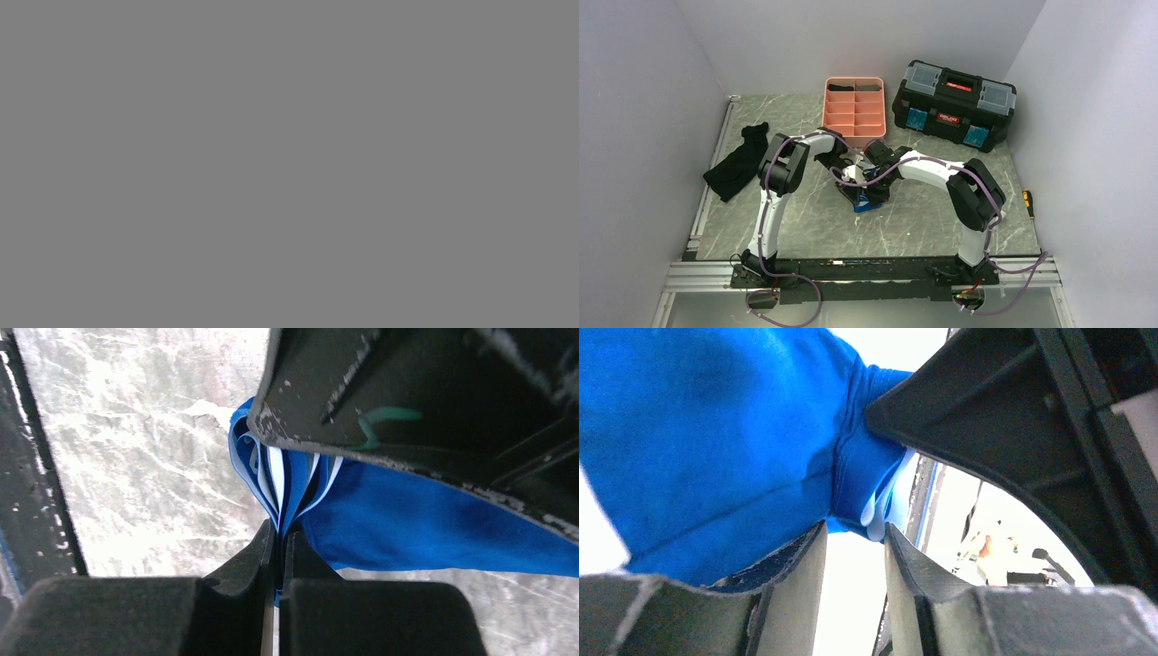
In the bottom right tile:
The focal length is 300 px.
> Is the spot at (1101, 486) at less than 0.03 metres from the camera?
nope
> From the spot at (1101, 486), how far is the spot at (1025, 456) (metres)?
about 0.026 metres
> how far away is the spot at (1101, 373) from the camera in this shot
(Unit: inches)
about 3.0 inches
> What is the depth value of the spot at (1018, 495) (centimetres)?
about 9.1 centimetres
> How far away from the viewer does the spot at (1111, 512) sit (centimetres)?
about 7.3 centimetres
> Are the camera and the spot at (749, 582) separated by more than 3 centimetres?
yep
